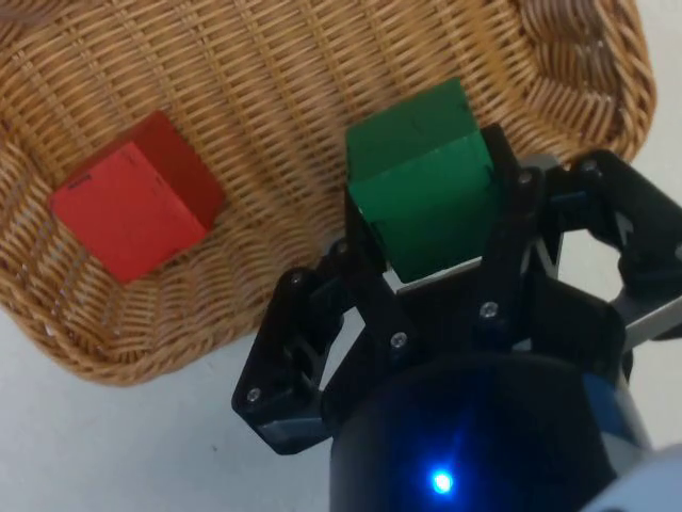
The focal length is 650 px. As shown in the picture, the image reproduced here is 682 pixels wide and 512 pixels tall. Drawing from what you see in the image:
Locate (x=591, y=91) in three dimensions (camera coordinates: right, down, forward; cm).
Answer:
(10.8, -7.7, 28.4)

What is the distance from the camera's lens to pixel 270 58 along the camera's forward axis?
303 millimetres

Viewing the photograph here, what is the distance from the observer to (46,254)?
31.3 cm

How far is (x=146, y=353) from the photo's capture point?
1.051 ft

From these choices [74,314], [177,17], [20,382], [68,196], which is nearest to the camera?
[68,196]

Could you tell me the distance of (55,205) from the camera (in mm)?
272

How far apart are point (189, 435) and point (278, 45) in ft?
0.85

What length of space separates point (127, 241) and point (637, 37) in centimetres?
22.4

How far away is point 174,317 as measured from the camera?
329 millimetres

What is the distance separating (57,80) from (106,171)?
0.07 m

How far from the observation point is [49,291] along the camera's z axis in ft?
1.01

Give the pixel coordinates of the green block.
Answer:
(420, 191)

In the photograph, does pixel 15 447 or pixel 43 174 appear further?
pixel 15 447

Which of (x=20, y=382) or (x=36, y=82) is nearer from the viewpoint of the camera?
(x=36, y=82)

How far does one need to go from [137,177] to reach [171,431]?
0.22 m

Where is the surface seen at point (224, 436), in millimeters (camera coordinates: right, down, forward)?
(-79, 112, 432)

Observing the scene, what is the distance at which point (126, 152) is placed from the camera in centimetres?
26.4

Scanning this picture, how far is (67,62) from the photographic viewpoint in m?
0.30
